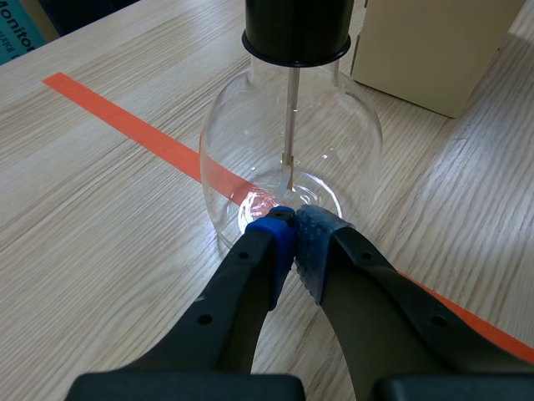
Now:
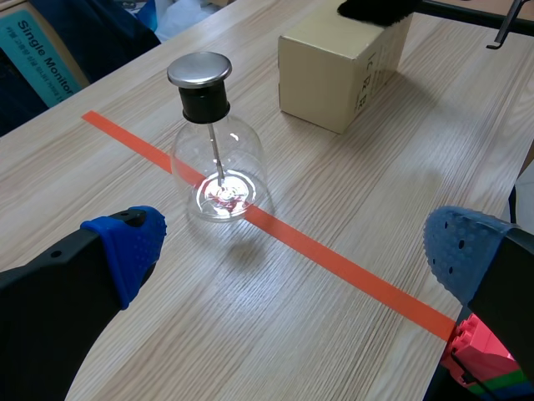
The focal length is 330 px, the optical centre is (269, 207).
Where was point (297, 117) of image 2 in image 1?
[379, 91]
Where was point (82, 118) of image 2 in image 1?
[44, 82]
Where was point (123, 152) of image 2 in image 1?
[107, 136]
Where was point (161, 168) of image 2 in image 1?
[170, 164]
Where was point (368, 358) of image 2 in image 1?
out of view
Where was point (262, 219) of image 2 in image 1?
hidden
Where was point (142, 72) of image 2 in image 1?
[137, 23]
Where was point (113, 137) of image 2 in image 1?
[90, 112]
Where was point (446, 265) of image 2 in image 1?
on the gripper
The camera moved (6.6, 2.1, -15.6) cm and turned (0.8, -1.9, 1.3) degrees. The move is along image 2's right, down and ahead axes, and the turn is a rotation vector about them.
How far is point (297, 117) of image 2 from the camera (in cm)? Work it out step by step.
Match in image 1: (379, 91)
Lens distortion: small
Without the rotation = (379, 91) rotated by (-0.8, 1.9, -1.3) degrees = (388, 92)
Disparity in x = 388 - 297 = 91 px
Pixels from centre = 388 - 269 = 119 px
Depth = (focal length * move right - pixels from centre * move ahead) / disparity = (330 * 6.6 - 119 * (-15.6)) / 91 = (2178 - (-1856.4)) / 91 = 4034.4 / 91 = 44.3 cm
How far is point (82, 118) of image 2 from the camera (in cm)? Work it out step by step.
Match in image 1: (44, 82)
Lens distortion: small
Without the rotation = (44, 82) rotated by (-0.8, 1.9, -1.3) degrees = (58, 95)
Disparity in x = 58 - 82 = -24 px
Pixels from centre = 58 - 269 = -211 px
Depth = (focal length * move right - pixels from centre * move ahead) / disparity = (330 * 6.6 - (-211) * (-15.6)) / (-24) = (2178 - 3291.6) / (-24) = -1113.6 / (-24) = 46.4 cm
